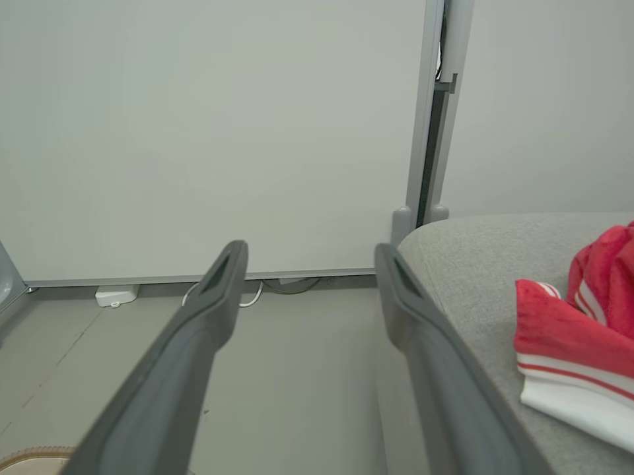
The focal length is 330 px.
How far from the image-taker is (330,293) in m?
0.841

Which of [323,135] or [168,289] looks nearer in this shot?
[323,135]

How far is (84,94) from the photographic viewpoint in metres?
0.577

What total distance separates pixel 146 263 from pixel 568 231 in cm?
81.6

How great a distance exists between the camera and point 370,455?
50.7 cm

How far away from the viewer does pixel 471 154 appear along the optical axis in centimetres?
65.1

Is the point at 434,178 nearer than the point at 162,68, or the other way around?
the point at 162,68

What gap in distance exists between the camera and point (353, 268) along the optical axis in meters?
0.794

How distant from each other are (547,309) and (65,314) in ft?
3.299

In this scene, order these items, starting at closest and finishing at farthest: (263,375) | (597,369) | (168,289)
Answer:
(597,369) → (263,375) → (168,289)

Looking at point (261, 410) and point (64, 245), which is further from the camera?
point (64, 245)

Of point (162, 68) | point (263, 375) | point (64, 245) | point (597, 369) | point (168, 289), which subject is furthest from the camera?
point (168, 289)

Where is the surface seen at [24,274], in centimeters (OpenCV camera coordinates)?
(-74.3, 9.5, 78.7)

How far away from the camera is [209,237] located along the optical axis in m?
0.740

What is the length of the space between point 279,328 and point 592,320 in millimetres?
633

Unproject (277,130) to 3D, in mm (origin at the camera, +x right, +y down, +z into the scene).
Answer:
(-77, -207, 620)

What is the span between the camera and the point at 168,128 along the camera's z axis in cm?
61.4

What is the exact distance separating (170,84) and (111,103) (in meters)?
0.121

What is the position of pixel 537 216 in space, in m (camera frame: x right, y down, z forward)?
(0.293, -0.029, 0.426)

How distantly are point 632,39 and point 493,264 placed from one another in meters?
0.572

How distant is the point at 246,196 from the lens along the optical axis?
0.691 m

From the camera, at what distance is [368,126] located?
0.620m

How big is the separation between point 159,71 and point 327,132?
0.321 m
